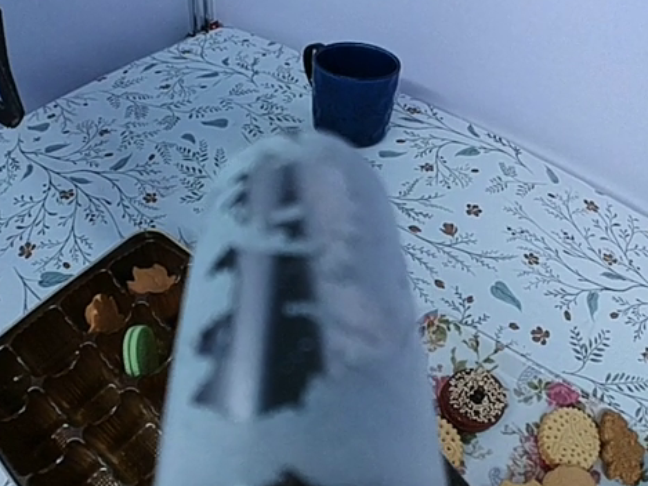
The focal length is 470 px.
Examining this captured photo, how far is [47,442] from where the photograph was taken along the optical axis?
0.221 meters

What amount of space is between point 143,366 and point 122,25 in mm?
581

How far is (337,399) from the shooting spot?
0.068m

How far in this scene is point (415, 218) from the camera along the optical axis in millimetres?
420

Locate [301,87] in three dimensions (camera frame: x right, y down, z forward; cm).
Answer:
(-2.7, -19.4, 56.8)

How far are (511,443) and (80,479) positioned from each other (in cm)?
26.5

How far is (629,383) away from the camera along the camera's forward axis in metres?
0.310

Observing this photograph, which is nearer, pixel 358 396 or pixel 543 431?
pixel 358 396

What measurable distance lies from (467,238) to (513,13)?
0.259m

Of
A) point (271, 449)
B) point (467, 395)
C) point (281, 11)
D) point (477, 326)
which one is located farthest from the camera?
point (281, 11)

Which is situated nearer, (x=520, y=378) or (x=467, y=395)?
(x=467, y=395)

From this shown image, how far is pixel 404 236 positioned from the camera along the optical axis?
1.328 ft

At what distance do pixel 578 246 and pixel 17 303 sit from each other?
1.643 ft

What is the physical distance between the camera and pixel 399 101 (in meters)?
0.562

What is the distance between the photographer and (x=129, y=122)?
500 millimetres

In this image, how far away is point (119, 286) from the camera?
0.969 ft

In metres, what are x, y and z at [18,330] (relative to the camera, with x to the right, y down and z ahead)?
(-0.192, 0.059, 0.252)

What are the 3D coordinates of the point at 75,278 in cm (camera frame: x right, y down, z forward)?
(-16.4, 2.5, 28.1)

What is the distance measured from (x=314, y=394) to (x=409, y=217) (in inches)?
14.38

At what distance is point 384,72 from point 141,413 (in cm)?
39.7

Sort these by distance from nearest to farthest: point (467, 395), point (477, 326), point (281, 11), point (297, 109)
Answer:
point (467, 395) → point (477, 326) → point (297, 109) → point (281, 11)

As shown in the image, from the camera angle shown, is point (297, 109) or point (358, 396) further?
point (297, 109)

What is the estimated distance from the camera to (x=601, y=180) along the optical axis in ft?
1.600
